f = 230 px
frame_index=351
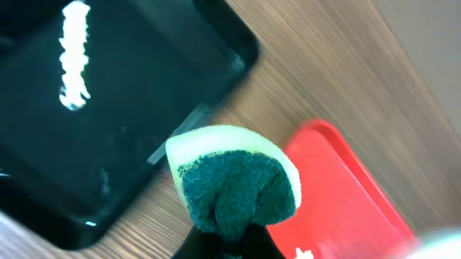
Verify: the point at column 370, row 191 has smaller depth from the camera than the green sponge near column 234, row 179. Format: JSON {"answer": false}
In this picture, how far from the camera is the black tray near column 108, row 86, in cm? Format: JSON {"answer_cm": 24}
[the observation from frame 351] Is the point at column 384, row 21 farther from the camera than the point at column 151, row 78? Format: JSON {"answer": true}
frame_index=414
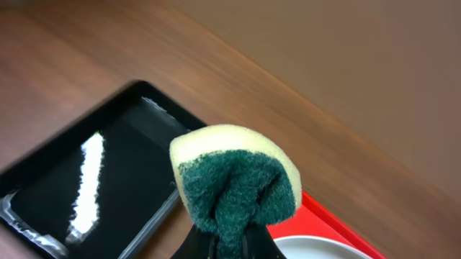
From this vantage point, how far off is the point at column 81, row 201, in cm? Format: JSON {"answer_cm": 32}
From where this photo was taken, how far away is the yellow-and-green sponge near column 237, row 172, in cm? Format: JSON {"answer_cm": 7}
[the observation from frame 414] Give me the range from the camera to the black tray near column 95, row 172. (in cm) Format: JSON {"answer_cm": 34}
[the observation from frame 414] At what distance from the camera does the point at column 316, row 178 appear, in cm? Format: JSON {"answer_cm": 46}
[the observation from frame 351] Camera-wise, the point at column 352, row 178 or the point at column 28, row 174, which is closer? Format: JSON {"answer": "point at column 28, row 174"}
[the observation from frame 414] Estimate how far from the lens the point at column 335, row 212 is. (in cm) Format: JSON {"answer_cm": 43}
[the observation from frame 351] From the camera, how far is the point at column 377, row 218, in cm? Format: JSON {"answer_cm": 38}
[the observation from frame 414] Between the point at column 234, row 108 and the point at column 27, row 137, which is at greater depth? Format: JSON {"answer": "point at column 234, row 108"}
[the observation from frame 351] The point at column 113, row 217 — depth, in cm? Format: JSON {"answer_cm": 23}
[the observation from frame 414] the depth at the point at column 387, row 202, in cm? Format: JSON {"answer_cm": 48}
